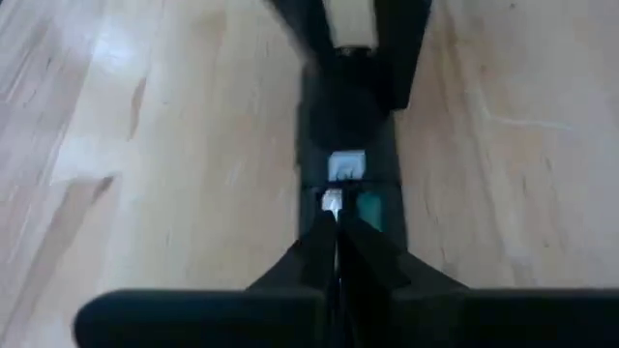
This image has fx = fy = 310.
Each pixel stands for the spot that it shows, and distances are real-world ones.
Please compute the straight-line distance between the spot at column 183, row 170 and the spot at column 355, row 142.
0.075 m.

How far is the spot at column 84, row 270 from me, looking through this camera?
0.126 m.

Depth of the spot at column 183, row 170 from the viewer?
0.137 m.

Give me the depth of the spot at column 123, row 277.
0.122 m.

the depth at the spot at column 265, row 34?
0.166 m.

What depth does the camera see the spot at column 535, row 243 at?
0.103 m.

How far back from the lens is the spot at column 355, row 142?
0.115 m.

